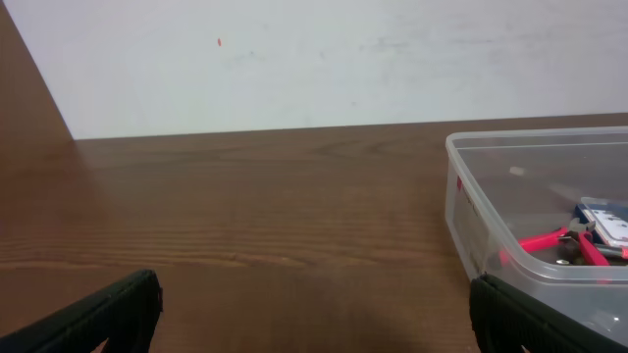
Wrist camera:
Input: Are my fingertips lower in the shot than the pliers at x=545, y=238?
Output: yes
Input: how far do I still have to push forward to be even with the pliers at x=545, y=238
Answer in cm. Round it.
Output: 17 centimeters
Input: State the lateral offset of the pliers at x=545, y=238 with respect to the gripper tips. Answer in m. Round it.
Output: right 0.22 meters
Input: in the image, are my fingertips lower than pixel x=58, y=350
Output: no
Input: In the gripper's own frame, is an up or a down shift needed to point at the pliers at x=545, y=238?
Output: down
